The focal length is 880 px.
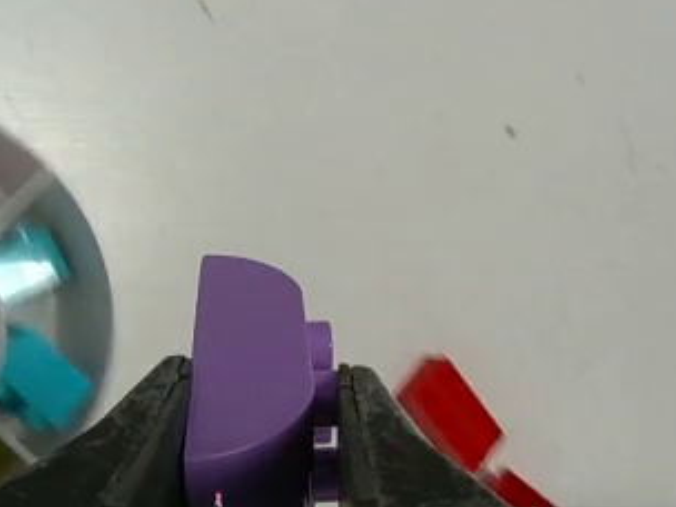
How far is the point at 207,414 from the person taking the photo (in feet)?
0.41

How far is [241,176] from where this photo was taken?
1.423 feet

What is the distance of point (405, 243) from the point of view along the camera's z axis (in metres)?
0.49

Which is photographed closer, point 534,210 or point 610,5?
point 534,210

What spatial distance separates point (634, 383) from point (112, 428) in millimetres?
538

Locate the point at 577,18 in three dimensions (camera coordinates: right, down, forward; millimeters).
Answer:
(153, -150, 572)

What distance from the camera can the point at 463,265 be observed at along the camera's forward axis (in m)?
0.51

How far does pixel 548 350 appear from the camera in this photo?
1.791 ft

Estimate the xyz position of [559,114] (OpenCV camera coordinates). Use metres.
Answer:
(0.139, -0.087, 0.560)

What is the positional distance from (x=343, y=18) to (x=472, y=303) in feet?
0.58

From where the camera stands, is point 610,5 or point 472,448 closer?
point 472,448

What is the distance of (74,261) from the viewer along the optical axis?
0.31 m

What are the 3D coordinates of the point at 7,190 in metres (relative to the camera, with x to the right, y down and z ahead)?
(-0.111, -0.021, 0.291)

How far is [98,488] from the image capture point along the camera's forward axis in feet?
0.29

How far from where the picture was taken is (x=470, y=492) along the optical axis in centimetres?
8.9

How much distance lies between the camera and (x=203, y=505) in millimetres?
119

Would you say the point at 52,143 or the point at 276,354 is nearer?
the point at 276,354

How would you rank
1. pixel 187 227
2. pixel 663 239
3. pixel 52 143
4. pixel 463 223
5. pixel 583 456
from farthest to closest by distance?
pixel 663 239
pixel 583 456
pixel 463 223
pixel 187 227
pixel 52 143

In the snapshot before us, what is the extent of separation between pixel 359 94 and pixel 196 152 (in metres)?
0.10

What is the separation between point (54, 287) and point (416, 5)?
0.910 feet

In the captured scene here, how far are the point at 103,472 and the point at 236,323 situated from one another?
5.9 centimetres

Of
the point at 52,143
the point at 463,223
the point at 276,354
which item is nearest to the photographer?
the point at 276,354

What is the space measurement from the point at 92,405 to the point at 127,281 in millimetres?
109
